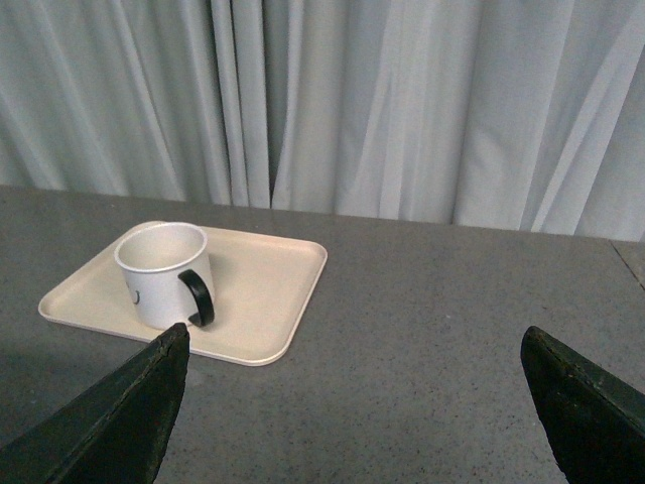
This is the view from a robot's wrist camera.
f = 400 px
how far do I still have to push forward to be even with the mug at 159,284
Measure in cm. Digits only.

24.9

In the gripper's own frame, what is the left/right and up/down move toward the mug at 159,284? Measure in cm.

17.1 left, 16.2 down

